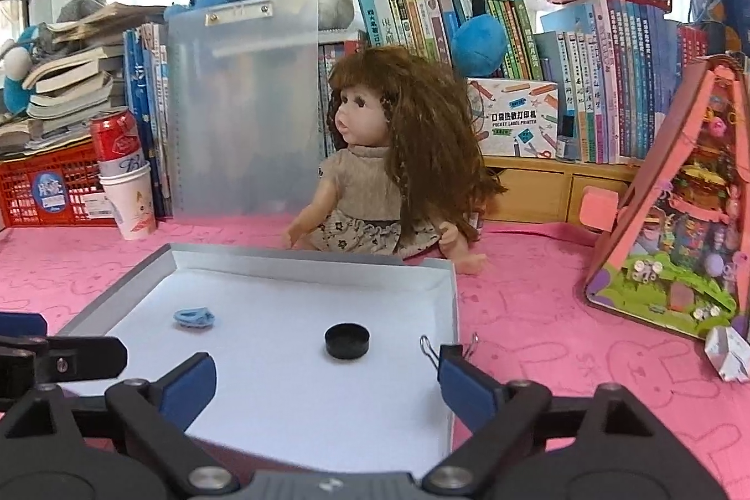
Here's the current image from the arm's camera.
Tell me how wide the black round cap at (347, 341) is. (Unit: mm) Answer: 32
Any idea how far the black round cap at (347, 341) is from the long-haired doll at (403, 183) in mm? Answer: 184
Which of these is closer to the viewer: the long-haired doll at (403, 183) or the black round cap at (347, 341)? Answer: black round cap
